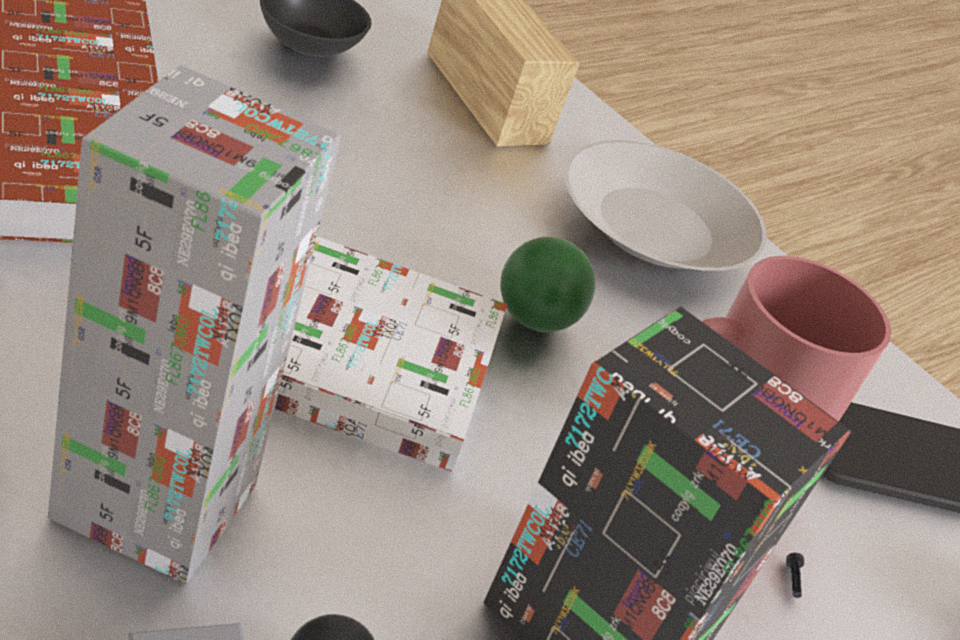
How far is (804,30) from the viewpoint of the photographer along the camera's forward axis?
3.187m

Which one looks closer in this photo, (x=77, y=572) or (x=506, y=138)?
(x=77, y=572)

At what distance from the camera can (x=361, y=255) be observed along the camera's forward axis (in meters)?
0.722

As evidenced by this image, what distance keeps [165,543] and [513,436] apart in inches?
8.29

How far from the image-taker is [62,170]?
698mm

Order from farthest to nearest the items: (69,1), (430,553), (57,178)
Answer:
(69,1) > (57,178) > (430,553)

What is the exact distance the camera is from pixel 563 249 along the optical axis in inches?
28.51

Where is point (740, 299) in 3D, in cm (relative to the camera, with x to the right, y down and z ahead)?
(13.6, -1.1, 65.4)

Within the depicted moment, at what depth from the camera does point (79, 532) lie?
553 millimetres

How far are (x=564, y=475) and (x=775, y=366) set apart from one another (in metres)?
0.168

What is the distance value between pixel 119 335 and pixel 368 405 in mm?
178

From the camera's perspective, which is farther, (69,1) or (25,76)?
(69,1)

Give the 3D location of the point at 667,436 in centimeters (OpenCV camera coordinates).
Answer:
(7.2, 4.5, 47.8)

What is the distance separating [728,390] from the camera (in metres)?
0.500

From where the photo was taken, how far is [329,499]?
1.998 ft

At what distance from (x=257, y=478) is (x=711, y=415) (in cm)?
22.9

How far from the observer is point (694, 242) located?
87.0 cm
